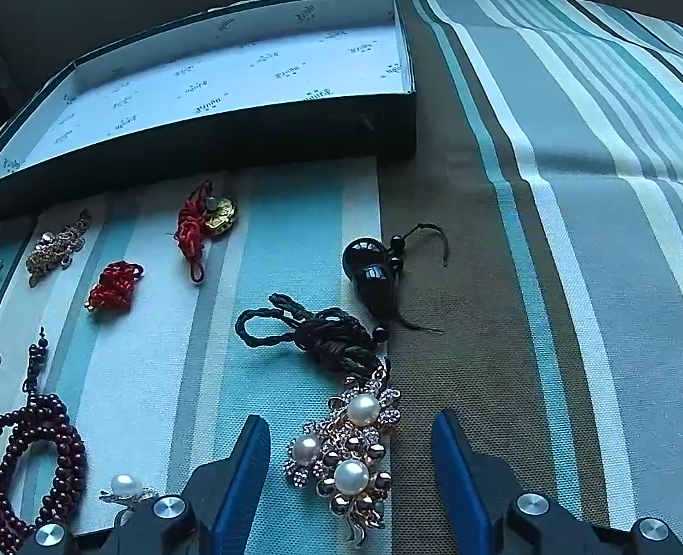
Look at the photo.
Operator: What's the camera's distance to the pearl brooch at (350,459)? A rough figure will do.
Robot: 4 inches.
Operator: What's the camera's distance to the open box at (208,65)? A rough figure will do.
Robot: 12 inches.
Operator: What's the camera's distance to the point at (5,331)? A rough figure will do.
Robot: 7 inches.
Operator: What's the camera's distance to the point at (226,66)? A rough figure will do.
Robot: 12 inches.
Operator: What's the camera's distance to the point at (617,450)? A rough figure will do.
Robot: 4 inches.
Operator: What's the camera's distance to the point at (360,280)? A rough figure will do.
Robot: 6 inches.
